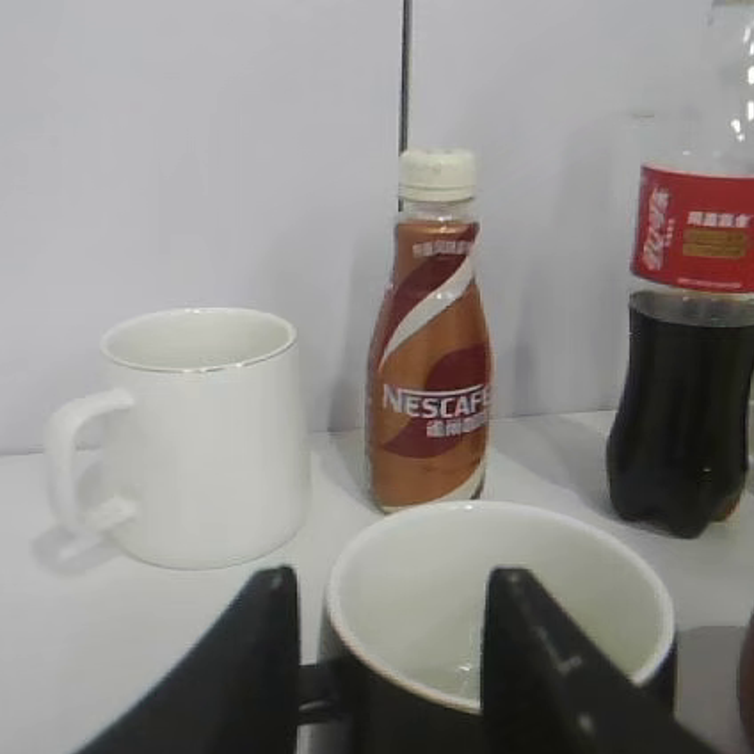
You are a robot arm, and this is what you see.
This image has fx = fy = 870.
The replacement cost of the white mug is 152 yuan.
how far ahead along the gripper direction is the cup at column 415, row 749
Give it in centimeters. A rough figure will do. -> 4cm ahead.
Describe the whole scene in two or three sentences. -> A white mug, a brown Nescafe bottle and a partly filled bottle of dark drink with a red label stand on a white surface in front of a pale wall. In the foreground, the dark fingers of a gripper are at a cup with a white inside and a dark outside.
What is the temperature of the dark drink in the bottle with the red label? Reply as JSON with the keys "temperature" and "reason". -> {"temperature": null, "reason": "The temperature of the drink can't be told from a photo."}
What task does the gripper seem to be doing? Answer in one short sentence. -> The gripper seems to be reaching for or picking up a cup.
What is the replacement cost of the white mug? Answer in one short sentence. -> The replacement cost of the white mug is 152 yuan.
